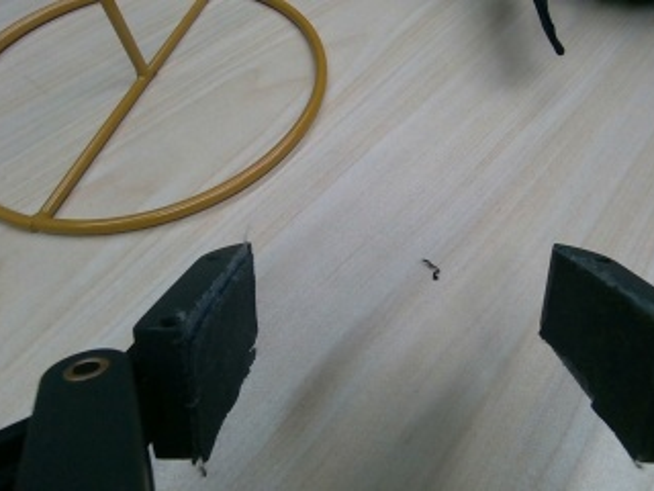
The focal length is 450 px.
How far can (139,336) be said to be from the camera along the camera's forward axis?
68mm

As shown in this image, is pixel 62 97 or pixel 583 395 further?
pixel 62 97

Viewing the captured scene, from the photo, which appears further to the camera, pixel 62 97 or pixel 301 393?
pixel 62 97

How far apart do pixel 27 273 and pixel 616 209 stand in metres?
0.206

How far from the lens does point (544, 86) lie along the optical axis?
0.185 m

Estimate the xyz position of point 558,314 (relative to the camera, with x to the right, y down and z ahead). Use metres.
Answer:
(0.049, 0.014, 0.090)

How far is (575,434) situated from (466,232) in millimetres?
69

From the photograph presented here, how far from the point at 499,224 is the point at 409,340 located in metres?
0.054

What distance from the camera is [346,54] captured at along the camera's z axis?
205 mm

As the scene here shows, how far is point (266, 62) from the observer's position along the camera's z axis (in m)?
0.205

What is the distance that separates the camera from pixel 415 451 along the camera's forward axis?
0.386ft

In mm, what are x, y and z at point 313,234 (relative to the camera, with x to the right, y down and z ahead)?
(-4, -4, 156)

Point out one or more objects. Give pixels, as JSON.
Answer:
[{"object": "base ring", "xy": [133, 109]}]

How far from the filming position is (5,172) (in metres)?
0.180

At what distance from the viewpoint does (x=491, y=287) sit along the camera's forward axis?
0.460 feet

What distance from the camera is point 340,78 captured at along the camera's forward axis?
0.196 m

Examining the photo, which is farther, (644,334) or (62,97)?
(62,97)

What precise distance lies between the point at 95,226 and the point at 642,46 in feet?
0.809
